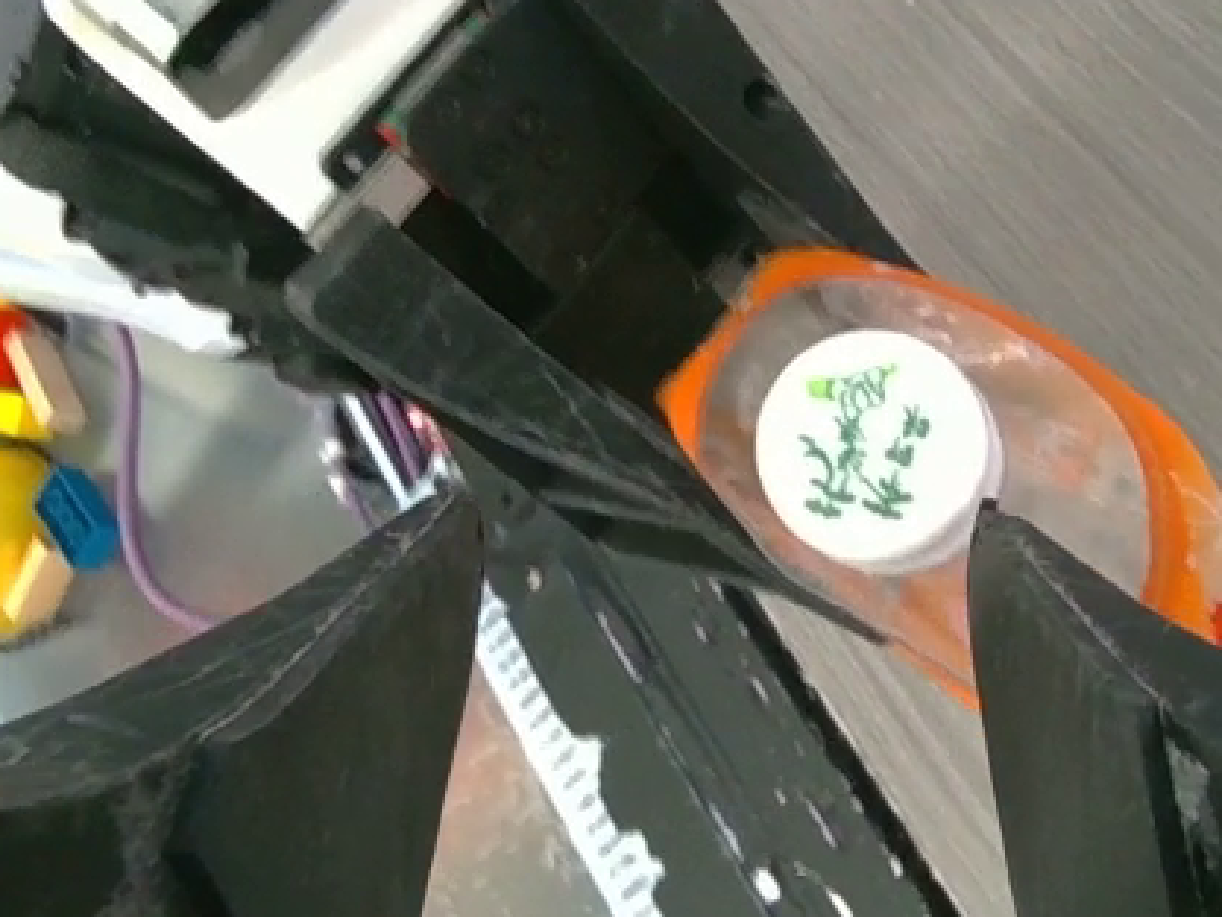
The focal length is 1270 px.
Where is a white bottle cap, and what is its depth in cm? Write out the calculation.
Position in the image: (877, 446)
Endpoints: (795, 534), (959, 371)
Size in pixels = √((959 - 795)² + (534 - 371)²) = 231 px
Physical size ≈ 2.9 cm
Depth = focal length · physical size / size in pixels = 1270 · 2.9 / 231 = 15.9 cm
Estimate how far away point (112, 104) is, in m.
0.26
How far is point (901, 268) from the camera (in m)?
0.22
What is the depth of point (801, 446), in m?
0.16
